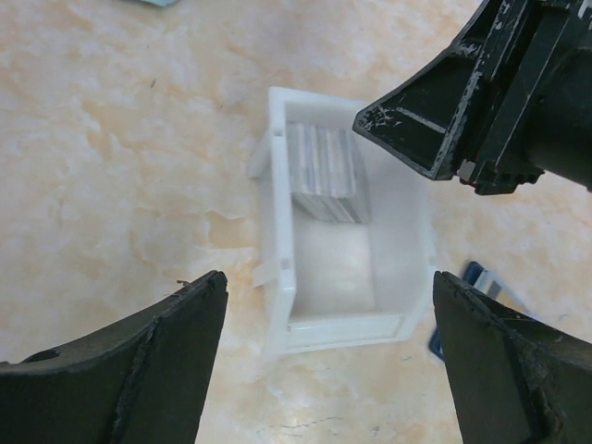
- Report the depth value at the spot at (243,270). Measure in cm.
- 31.5 centimeters.
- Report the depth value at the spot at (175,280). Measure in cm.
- 29.7 centimeters.
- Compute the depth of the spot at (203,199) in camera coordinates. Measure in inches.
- 12.6 inches.
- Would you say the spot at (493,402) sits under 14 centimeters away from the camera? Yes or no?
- Yes.
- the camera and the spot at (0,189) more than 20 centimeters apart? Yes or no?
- Yes.
